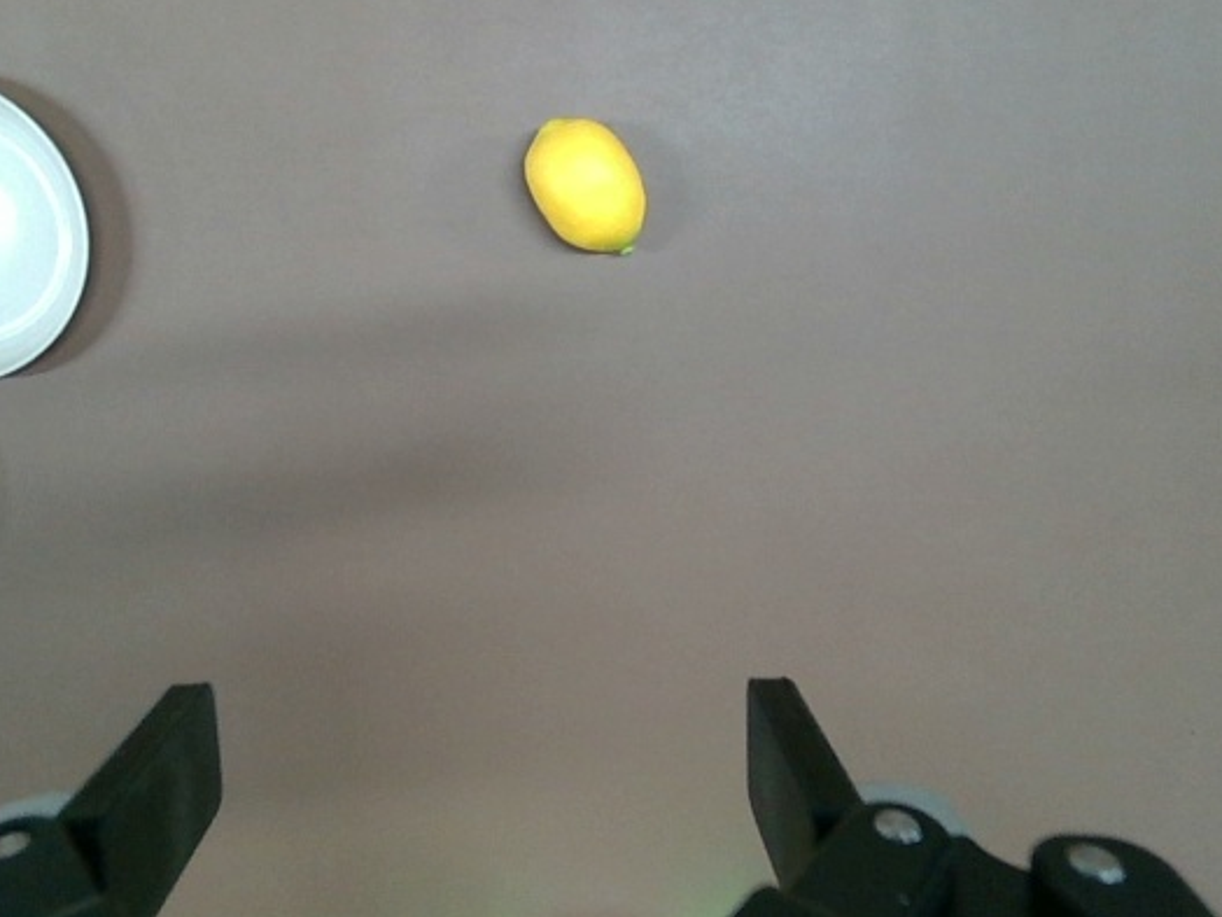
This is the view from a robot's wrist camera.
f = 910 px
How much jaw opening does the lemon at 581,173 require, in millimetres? I'd say 67 millimetres.
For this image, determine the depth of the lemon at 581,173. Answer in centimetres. Estimated at 51.5 centimetres.
